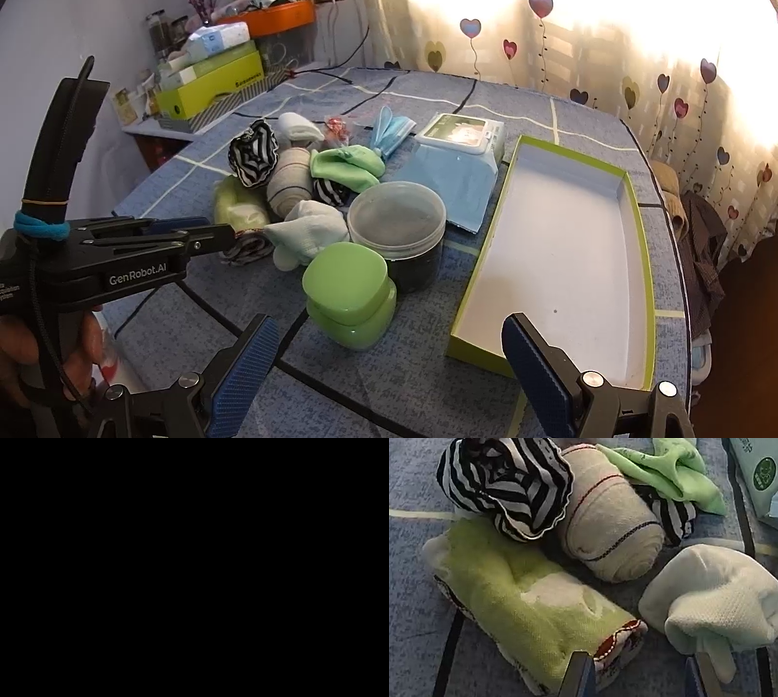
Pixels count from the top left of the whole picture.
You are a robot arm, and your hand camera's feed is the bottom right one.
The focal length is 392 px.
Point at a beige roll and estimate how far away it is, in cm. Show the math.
Location: (612, 514)
Edges: (562, 546), (633, 489)
Size in the image = √((633 - 562)² + (546 - 489)²) = 91 px
Real size ≈ 4.8 cm
Depth = focal length × real size / size in the image = 392 × 4.8 / 91 = 20.7 cm
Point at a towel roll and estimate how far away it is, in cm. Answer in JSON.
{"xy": [538, 609], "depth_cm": 16.4}
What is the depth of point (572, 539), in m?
0.198
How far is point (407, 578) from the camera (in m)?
0.202
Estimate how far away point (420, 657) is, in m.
0.176
